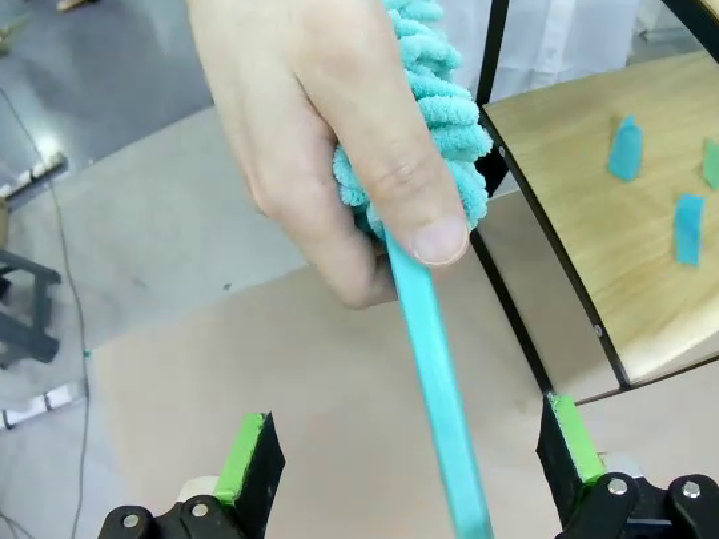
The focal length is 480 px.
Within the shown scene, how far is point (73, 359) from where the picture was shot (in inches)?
54.62

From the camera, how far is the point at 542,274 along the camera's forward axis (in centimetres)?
42.5

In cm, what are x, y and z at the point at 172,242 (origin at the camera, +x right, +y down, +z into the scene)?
(-62.1, -8.8, 152.4)

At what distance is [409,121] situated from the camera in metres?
0.119

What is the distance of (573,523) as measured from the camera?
7.8cm

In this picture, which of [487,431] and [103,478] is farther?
[103,478]

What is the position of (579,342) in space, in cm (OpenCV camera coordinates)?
(19.6, 6.5, 39.8)

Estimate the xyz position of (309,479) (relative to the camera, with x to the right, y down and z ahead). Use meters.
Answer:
(-0.043, 0.178, 0.382)

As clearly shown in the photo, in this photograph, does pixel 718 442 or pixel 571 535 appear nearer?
pixel 571 535

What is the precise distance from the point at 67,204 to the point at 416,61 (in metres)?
1.910

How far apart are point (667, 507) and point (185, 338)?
0.428 meters

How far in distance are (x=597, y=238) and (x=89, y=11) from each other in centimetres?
281.3

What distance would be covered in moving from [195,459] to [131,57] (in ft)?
6.781

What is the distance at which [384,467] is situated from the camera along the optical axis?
380 millimetres

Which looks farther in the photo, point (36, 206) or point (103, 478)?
point (36, 206)

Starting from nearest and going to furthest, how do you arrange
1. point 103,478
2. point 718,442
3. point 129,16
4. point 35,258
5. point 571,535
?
1. point 571,535
2. point 718,442
3. point 103,478
4. point 35,258
5. point 129,16

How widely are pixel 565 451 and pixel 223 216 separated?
59.92 inches

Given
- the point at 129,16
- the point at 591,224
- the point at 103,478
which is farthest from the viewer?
the point at 129,16

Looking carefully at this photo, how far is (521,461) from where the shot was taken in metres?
0.369

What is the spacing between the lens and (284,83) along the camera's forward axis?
0.128 m

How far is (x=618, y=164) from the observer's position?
0.909 feet

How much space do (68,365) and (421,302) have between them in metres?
1.621

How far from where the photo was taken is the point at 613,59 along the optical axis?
1.700 feet
